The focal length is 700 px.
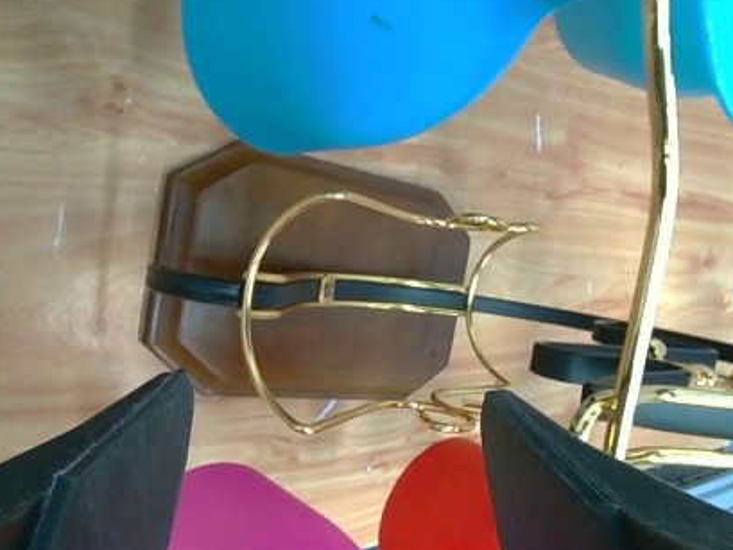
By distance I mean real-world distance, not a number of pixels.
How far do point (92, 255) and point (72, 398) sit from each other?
73 mm

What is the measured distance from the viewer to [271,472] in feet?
1.373

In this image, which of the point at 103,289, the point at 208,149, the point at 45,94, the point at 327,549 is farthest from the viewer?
the point at 208,149

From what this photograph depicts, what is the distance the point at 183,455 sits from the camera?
14.3cm

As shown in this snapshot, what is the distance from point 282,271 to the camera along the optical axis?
15.26 inches

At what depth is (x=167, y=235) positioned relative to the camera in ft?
1.163

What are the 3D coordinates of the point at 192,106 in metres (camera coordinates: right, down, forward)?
(-0.090, -0.087, 0.363)

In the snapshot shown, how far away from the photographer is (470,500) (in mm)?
313

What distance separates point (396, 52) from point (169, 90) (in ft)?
0.650

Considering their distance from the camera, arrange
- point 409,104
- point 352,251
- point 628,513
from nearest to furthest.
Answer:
point 628,513 → point 409,104 → point 352,251

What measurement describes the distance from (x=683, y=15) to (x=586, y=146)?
1.484 ft

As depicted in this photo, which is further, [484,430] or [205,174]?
[205,174]

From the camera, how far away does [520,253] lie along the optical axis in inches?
20.99

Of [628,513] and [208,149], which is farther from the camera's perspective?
[208,149]

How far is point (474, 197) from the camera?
0.496 m

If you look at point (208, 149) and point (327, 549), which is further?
point (208, 149)

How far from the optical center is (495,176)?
19.93 inches

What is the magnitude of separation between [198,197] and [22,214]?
83 millimetres

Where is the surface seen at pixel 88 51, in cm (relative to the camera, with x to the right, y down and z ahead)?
(-13.1, -10.6, 32.8)

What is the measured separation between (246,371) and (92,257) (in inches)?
4.11

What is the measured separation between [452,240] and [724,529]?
1.303ft

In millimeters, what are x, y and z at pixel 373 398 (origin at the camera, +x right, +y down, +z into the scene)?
(4, 80, 453)

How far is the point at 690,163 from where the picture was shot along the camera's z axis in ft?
2.174
